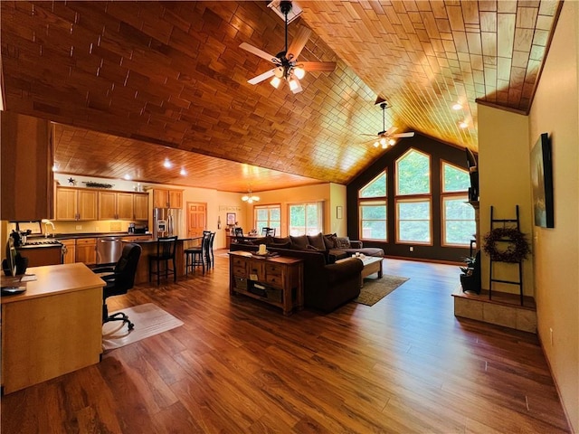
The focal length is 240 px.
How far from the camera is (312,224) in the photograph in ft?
31.2

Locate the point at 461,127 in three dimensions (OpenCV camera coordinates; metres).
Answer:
(3.61, -1.89, 5.04)

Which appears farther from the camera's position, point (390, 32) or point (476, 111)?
point (476, 111)

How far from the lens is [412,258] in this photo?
25.6ft

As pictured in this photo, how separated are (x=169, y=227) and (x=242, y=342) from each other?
6.47 m

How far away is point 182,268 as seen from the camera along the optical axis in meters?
5.73

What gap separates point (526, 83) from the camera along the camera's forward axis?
2633mm

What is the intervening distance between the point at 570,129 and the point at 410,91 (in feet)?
11.2

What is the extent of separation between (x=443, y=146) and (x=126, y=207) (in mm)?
9921

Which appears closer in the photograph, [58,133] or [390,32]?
[390,32]

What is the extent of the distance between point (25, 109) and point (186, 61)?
2220 mm

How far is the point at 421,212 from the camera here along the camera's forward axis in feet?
25.5

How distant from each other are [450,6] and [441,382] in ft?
10.6

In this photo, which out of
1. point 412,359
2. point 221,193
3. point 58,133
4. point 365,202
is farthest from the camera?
point 221,193

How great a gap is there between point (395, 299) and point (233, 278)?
2.78 metres

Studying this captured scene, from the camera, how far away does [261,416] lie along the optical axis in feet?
5.45

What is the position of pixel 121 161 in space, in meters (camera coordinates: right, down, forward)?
(-3.85, -1.28, 5.52)

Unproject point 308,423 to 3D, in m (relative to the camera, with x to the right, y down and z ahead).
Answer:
(0.12, 1.37, 1.60)

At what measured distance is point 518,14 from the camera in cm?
188

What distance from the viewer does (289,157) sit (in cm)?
651

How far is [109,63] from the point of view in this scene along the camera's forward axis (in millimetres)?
2973

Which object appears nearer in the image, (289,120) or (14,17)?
(14,17)

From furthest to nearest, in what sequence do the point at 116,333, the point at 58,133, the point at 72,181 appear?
the point at 72,181
the point at 58,133
the point at 116,333
